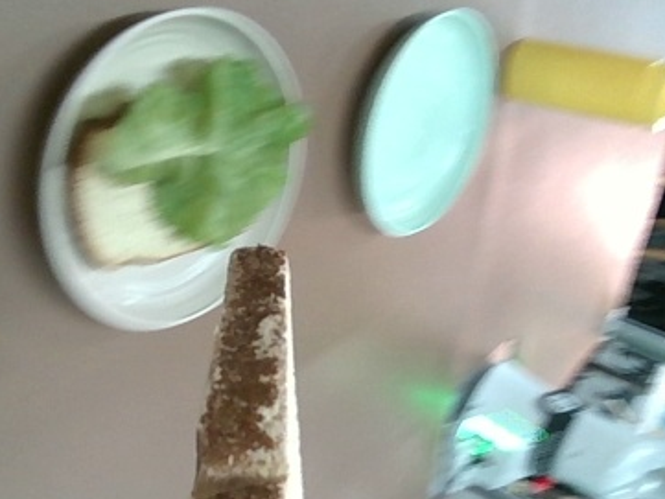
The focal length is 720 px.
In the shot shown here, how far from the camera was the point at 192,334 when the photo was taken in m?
0.54

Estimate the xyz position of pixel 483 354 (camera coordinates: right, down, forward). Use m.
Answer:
(0.226, 0.159, 1.074)

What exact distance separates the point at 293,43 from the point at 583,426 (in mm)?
722

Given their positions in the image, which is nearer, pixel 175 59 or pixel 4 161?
pixel 4 161

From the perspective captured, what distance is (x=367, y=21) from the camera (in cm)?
58.7

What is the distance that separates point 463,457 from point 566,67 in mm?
600

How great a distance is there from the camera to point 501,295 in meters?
1.05

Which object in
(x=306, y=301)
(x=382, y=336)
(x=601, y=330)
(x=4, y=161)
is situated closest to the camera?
(x=4, y=161)

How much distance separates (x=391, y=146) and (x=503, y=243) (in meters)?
0.37

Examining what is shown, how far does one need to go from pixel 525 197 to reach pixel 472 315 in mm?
174

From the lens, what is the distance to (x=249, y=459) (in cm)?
13.1

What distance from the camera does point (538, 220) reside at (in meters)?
1.06

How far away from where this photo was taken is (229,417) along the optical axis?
14.1cm

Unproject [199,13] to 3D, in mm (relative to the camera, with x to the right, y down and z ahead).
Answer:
(-76, -133, 418)

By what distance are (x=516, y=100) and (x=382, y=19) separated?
0.943 ft

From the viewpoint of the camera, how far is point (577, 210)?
1.19m

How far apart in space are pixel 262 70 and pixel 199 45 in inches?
2.12

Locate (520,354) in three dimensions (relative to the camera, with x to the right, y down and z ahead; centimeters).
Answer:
(32.0, 18.0, 122.0)

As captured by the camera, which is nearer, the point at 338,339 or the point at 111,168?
the point at 111,168

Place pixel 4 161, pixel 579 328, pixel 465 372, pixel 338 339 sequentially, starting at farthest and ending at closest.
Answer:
pixel 579 328, pixel 465 372, pixel 338 339, pixel 4 161

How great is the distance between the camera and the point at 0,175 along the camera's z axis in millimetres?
376

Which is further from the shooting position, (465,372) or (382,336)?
(465,372)

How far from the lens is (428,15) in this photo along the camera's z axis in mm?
652
